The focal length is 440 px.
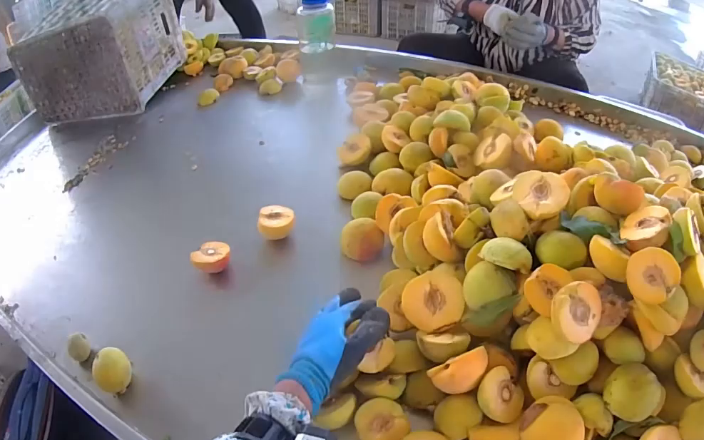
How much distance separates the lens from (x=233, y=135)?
99.5 cm

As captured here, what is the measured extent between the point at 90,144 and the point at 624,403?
1.33 m

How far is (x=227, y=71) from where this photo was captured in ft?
4.08

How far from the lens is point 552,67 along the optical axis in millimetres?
1160

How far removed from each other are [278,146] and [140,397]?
588mm

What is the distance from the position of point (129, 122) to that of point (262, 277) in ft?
2.38

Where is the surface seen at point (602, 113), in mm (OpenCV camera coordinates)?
(615, -293, 962)

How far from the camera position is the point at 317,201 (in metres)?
0.80

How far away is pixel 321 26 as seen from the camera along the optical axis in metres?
1.13

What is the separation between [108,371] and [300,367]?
0.966 ft

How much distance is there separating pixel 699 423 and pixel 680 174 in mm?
453

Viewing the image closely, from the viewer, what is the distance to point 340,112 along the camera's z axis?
1099 millimetres

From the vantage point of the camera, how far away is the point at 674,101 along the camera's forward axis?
58.84 inches

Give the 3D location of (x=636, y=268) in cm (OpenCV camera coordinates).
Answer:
(28.7, 4.3, 37.9)

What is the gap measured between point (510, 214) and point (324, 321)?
25.3 cm

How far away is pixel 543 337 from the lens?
1.371 ft

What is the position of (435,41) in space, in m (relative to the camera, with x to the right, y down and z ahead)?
(0.224, -0.534, 1.216)

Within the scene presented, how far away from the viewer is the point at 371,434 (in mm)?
448
